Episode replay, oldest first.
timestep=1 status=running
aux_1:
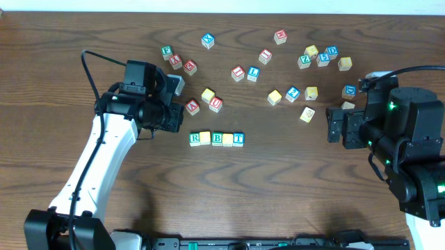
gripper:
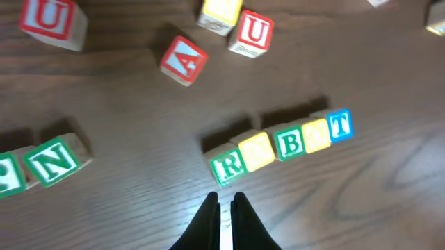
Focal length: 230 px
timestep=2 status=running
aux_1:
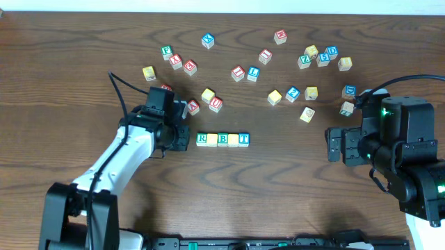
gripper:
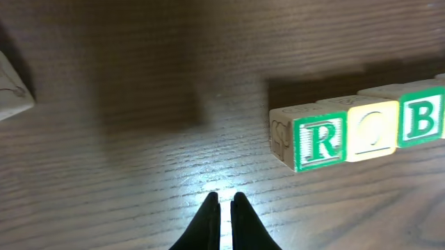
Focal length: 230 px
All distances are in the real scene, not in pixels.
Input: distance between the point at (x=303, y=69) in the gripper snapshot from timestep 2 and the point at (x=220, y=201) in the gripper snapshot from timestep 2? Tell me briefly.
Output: About 3.7in, straight-line.
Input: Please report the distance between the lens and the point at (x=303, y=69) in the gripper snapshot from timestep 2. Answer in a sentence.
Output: I'd say 5.2in.
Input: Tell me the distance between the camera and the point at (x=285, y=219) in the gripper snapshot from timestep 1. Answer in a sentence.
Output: It's 10.2in away.
